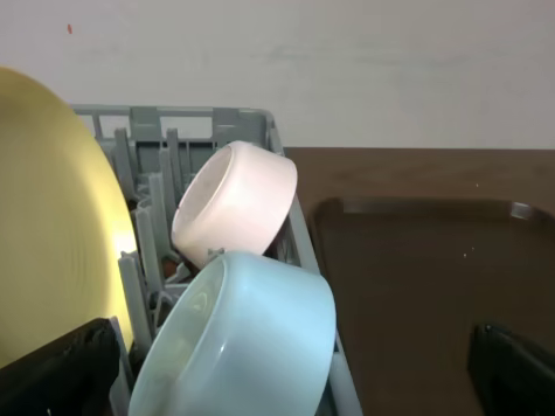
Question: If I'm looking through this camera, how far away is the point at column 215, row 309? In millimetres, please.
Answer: approximately 164 millimetres

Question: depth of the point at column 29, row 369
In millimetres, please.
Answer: approximately 66 millimetres

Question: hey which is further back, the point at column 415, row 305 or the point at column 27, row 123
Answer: the point at column 415, row 305

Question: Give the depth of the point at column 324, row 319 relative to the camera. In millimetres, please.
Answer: approximately 170 millimetres

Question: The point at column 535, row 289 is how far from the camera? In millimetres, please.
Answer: approximately 351 millimetres

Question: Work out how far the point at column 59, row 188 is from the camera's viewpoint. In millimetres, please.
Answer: approximately 265 millimetres

